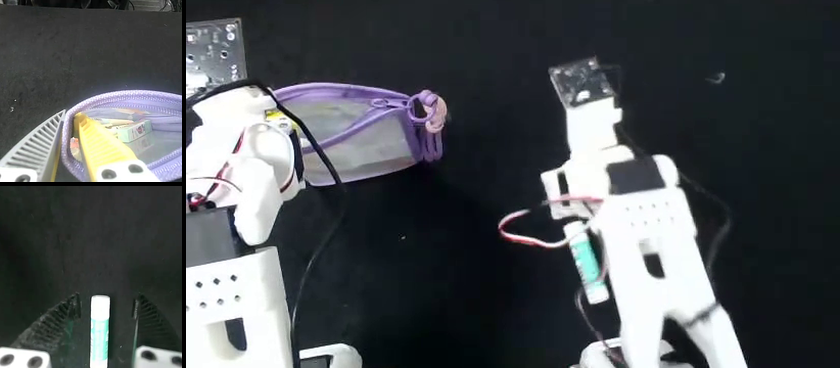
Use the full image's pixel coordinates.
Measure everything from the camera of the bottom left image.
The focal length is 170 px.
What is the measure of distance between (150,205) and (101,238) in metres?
0.065

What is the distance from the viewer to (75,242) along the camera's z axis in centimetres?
20.1

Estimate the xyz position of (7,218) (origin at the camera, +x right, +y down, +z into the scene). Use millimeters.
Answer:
(-96, -67, 201)

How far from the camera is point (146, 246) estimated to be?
0.196 metres

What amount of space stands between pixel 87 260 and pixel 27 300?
0.086 meters

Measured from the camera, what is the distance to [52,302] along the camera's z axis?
0.690 ft

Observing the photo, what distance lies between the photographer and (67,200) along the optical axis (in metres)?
0.195

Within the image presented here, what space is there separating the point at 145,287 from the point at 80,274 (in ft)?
0.254

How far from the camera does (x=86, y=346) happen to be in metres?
0.215

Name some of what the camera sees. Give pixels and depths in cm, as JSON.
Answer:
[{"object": "glue stick", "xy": [99, 334], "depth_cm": 19.6}]

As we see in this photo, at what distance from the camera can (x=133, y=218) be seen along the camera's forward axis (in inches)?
7.62

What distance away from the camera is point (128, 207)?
193mm

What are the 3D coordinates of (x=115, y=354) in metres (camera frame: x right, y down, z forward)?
(0.030, 0.096, 0.216)

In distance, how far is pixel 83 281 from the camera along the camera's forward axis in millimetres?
207

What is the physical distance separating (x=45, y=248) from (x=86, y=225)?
0.178ft
